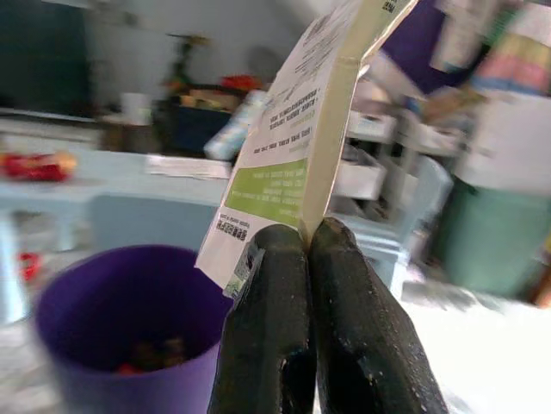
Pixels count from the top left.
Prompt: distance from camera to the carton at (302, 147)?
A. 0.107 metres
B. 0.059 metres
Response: A

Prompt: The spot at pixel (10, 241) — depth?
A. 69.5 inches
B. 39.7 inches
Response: B

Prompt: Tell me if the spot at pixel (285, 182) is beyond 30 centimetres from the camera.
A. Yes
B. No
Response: B

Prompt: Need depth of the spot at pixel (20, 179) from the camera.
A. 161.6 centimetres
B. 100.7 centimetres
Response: B

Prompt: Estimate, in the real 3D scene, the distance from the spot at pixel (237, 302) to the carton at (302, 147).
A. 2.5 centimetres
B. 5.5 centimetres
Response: B

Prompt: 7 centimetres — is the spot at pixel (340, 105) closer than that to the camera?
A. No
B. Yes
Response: A

